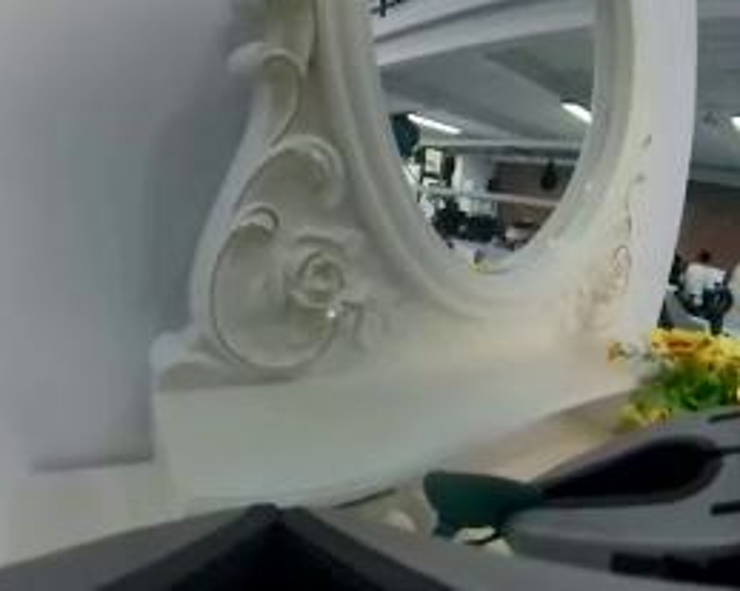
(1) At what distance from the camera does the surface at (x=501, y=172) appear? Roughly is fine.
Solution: 441 cm
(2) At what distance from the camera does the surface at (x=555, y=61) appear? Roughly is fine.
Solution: 371 cm
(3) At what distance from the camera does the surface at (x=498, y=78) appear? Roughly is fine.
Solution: 399 cm
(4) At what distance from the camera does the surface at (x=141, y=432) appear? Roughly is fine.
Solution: 36 cm
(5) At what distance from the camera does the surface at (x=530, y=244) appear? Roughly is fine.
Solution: 58 cm
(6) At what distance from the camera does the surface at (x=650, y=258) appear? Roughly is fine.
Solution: 74 cm
